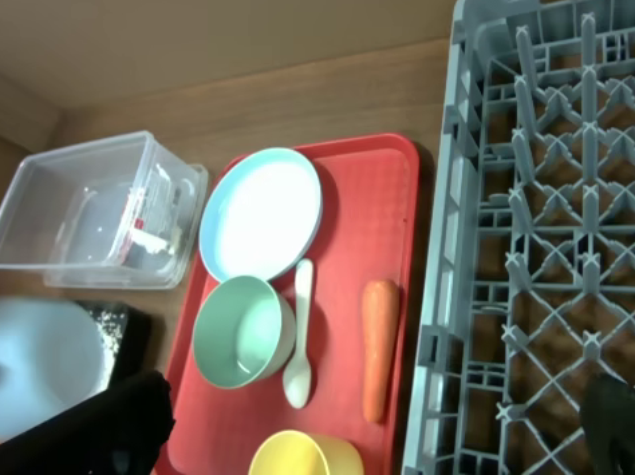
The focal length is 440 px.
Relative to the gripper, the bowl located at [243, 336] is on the left.
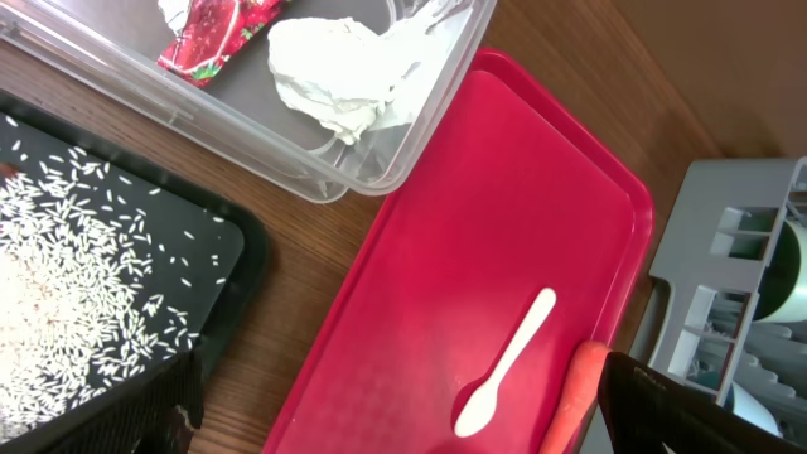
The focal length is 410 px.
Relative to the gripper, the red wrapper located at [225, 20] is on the left.
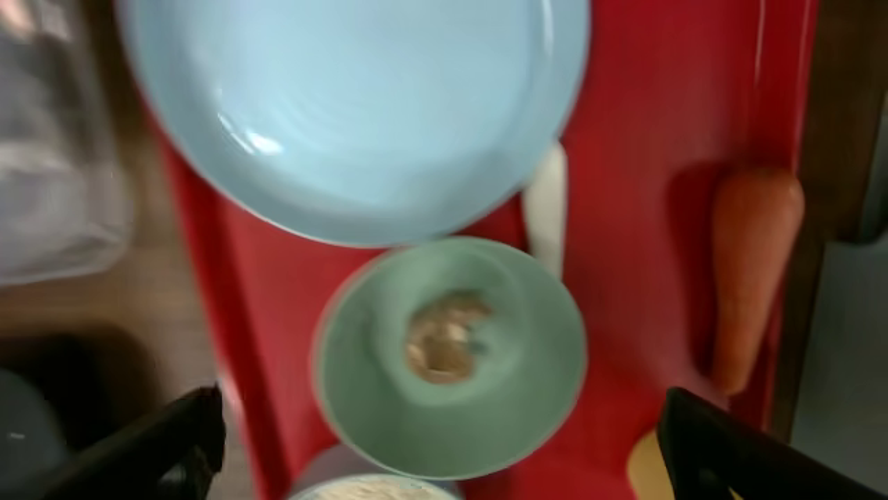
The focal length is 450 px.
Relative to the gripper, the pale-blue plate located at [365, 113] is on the left.
